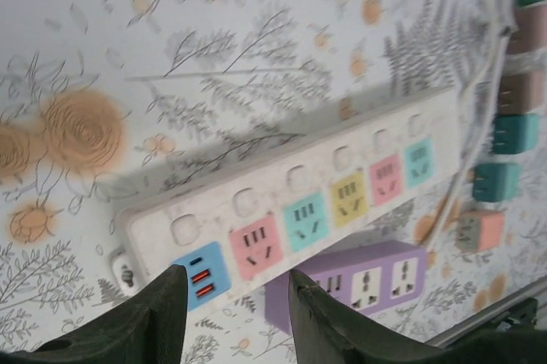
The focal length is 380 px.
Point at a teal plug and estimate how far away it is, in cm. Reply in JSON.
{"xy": [495, 185], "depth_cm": 39.9}
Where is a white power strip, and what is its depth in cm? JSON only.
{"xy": [253, 219], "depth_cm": 23.8}
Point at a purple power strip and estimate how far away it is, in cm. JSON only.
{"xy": [371, 279], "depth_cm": 31.0}
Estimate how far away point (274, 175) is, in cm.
24.0
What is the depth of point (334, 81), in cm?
28.9
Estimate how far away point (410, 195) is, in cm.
31.5
